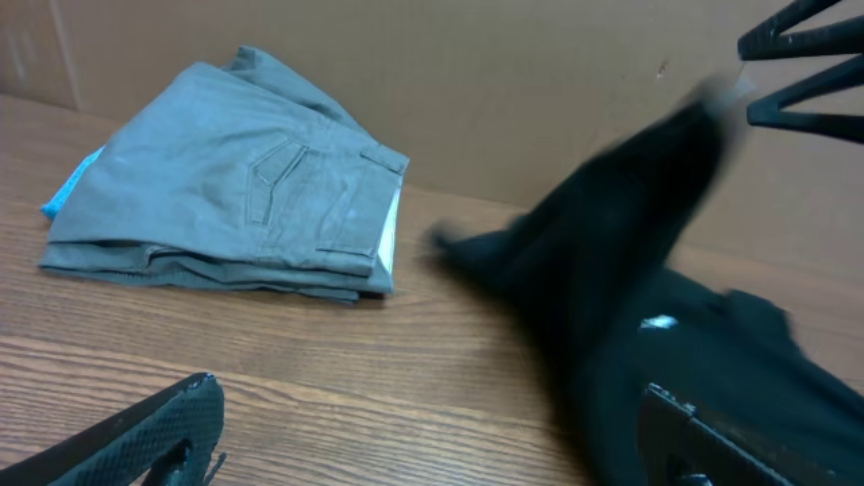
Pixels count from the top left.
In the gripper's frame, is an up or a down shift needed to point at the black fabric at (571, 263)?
Down.
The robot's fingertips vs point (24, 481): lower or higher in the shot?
Higher.
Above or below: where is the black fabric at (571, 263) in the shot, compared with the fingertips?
Above.
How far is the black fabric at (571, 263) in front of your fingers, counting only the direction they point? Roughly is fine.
21 cm.
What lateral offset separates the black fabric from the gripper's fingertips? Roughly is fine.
Right: 10 cm.
